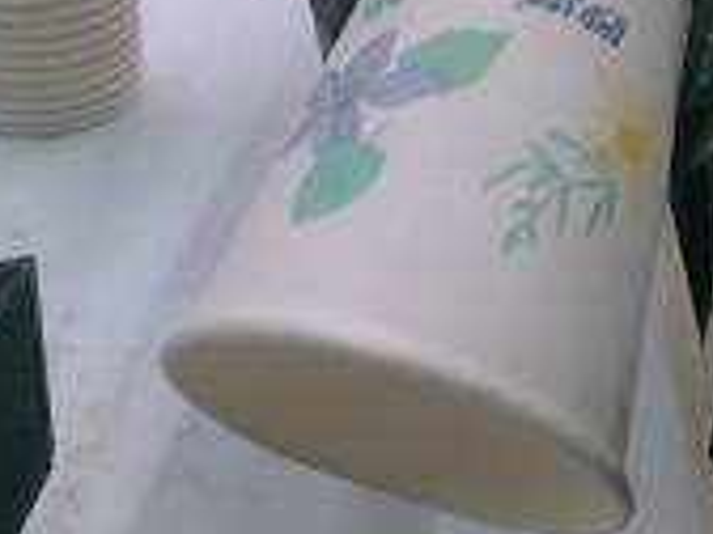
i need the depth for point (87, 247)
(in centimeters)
27.4 cm
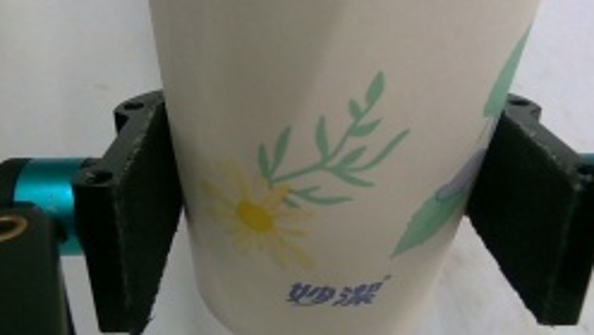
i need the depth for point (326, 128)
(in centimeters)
6.9 cm
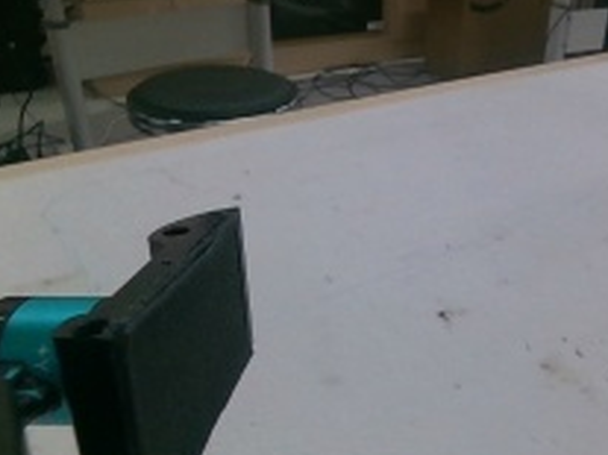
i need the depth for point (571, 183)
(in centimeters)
37.9 cm
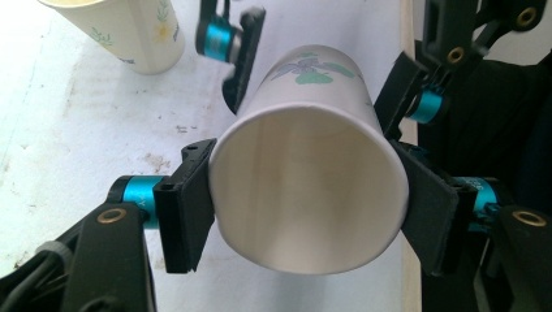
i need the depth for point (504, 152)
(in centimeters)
30.5 cm
